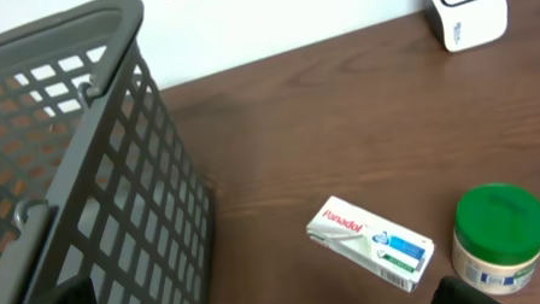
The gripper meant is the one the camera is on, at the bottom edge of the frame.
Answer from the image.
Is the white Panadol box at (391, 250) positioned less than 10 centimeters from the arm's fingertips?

no

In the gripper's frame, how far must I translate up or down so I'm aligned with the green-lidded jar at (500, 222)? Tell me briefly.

It's 10.9 centimeters down.

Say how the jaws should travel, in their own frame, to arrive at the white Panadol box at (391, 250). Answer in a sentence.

The gripper should go 12.2 centimeters right, 17.3 centimeters down and 22.9 centimeters forward.

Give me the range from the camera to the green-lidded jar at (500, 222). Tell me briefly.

It's roughly 30.8 centimeters from the lens.

